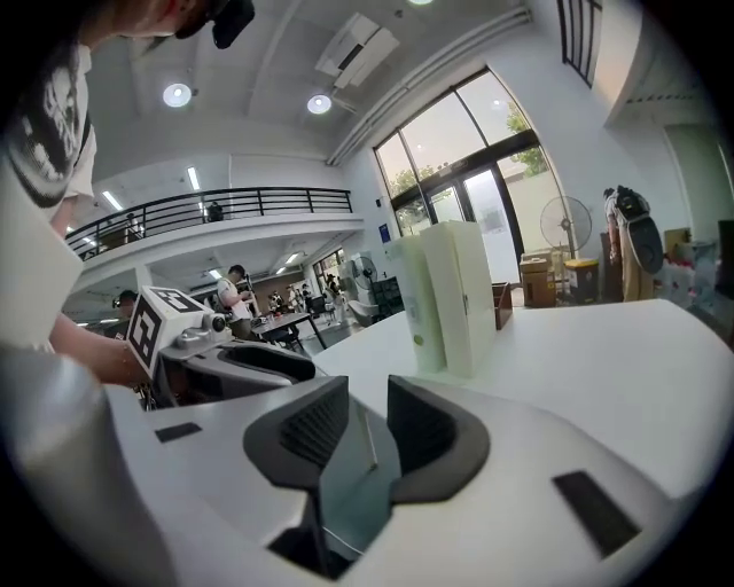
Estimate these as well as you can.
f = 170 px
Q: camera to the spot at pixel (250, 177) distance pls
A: Roughly 3.240 meters.
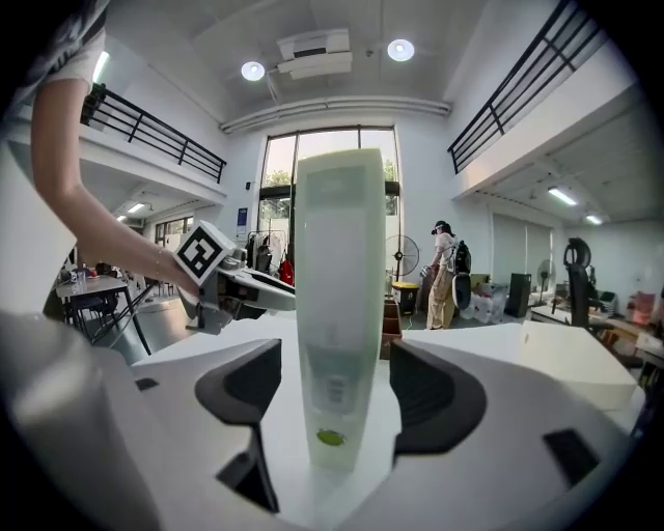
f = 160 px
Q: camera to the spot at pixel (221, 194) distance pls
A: Roughly 3.427 meters.
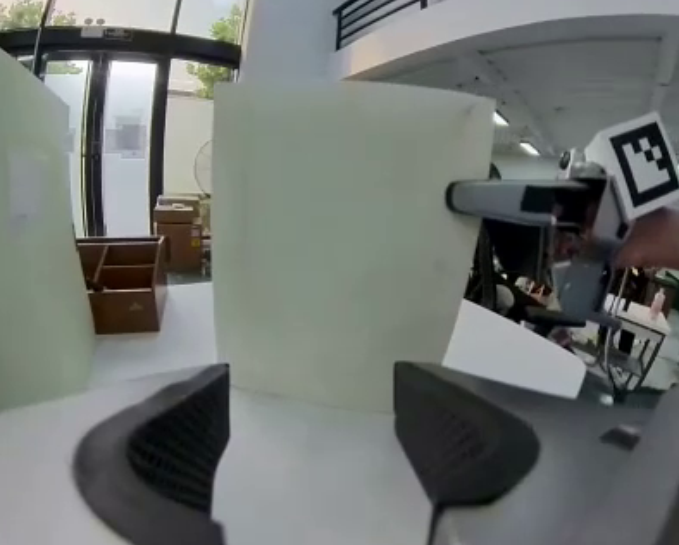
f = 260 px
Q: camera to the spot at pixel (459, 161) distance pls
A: Roughly 0.190 meters.
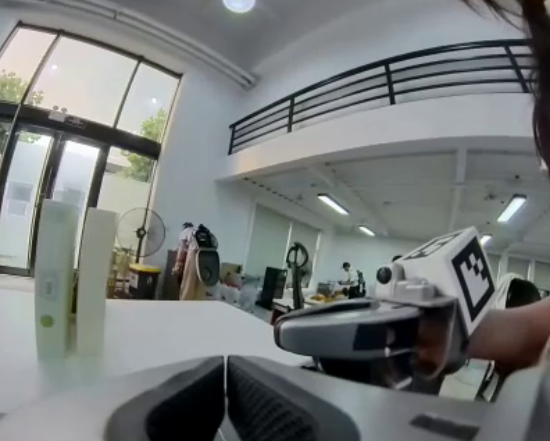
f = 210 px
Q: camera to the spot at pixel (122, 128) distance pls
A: Roughly 2.947 meters.
